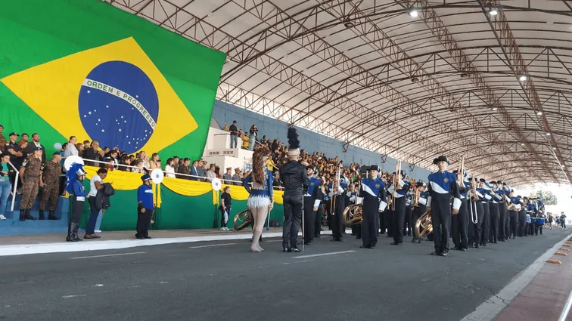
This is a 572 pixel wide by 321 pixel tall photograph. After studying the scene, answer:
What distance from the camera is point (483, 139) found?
2340 inches

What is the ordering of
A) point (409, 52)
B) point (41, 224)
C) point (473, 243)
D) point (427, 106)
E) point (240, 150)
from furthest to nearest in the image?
1. point (427, 106)
2. point (409, 52)
3. point (240, 150)
4. point (473, 243)
5. point (41, 224)

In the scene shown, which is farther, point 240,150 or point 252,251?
point 240,150

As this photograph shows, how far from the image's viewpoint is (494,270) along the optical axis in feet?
24.3

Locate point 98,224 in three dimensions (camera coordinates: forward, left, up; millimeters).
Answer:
(12050, 5028, -1727)

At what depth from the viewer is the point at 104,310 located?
141 inches

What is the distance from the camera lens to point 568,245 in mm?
16252

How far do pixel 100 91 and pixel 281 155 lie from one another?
12.7m

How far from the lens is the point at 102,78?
50.5 ft

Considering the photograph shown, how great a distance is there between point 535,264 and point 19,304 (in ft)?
27.9

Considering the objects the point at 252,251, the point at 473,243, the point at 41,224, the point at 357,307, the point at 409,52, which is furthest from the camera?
the point at 409,52

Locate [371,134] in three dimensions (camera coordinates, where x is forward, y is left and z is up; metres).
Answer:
(49.50, -9.45, 2.86)

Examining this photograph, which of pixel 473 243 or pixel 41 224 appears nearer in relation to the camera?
pixel 41 224

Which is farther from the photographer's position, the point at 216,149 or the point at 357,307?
the point at 216,149

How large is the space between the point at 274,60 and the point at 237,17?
6.36m

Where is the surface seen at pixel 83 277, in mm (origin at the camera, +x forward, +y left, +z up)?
(5144, 2319, -1344)

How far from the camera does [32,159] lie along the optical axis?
11.2 m

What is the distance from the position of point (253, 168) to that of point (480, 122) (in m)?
47.7

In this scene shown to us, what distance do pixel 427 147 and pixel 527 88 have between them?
24.9 meters

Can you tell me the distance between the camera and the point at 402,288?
205 inches

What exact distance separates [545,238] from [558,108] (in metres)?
20.1

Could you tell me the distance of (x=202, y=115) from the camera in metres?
18.8

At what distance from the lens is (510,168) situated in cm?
7717
